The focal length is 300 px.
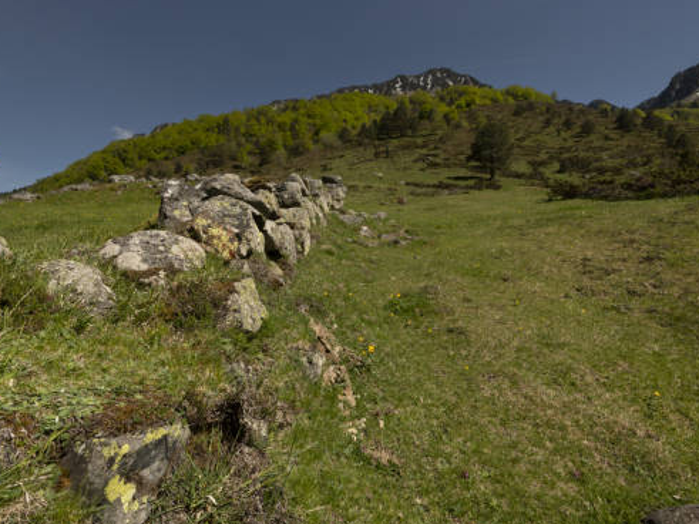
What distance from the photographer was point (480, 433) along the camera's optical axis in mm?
7909

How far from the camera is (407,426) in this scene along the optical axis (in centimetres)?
770

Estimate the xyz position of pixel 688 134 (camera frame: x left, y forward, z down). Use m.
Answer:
(-82.68, 76.85, -31.52)

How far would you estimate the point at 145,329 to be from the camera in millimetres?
5230

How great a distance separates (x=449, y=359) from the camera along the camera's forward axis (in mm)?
10736

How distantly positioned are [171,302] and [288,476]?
393 centimetres

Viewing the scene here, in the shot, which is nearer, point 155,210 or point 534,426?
point 534,426

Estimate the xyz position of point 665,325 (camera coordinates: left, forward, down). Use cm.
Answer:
(-1247, 1262, 247)

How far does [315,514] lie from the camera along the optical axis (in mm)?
4432

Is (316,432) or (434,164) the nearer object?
(316,432)

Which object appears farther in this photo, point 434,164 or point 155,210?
point 434,164

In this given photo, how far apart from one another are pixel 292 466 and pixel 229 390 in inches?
59.0

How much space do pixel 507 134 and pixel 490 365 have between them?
67.7 m

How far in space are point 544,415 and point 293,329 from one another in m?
7.26

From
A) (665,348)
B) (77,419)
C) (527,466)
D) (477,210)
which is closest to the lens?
(77,419)

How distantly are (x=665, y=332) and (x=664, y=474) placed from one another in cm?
754

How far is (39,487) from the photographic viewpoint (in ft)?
8.69

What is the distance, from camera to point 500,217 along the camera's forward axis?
102 ft

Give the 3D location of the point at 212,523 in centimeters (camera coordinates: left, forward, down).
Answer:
(151, 329, 286)

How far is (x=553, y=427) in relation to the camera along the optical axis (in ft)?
27.1

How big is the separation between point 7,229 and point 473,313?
23.4 metres

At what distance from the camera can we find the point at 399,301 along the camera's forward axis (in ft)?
46.5

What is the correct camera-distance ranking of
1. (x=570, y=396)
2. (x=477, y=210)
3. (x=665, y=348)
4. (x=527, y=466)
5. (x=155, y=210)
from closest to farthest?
(x=527, y=466)
(x=570, y=396)
(x=665, y=348)
(x=155, y=210)
(x=477, y=210)
